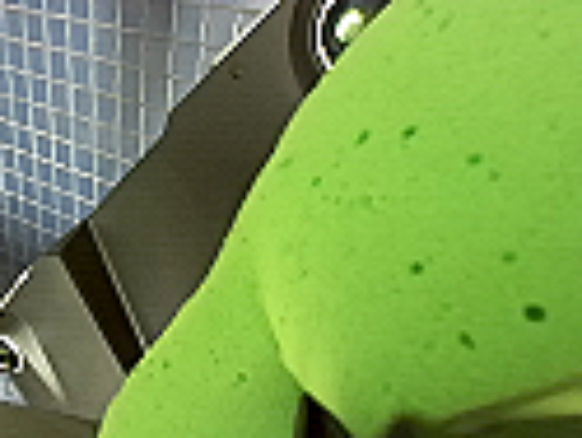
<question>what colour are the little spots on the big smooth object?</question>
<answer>The spots are dark green.</answer>
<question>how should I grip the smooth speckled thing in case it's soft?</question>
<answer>Gently, with a wide, light grip.</answer>
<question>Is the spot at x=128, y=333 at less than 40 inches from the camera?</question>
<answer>yes</answer>
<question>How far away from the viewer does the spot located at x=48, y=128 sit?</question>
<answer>approx. 29.1 inches</answer>
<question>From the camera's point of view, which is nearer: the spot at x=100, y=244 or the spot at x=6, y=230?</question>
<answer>the spot at x=100, y=244</answer>
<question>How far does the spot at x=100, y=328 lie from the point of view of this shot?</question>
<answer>approx. 16.1 inches</answer>
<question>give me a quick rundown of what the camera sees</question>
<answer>A big bright green object with a smooth, speckled surface fills most of the right side and runs down to the bottom. Behind it is a dark grey, mechanical-looking part with round fittings. The top left shows a bluish surface with a pale grid pattern.</answer>
